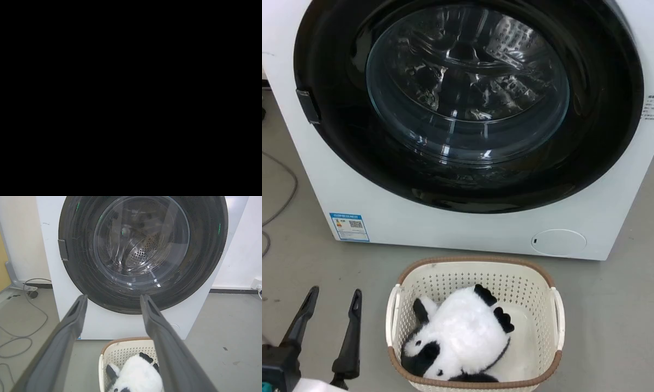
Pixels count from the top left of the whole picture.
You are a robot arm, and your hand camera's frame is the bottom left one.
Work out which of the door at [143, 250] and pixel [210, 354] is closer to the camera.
The door at [143, 250]
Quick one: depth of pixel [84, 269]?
42.3 centimeters
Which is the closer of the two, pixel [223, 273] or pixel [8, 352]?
Pixel [8, 352]
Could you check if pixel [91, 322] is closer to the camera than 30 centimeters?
No
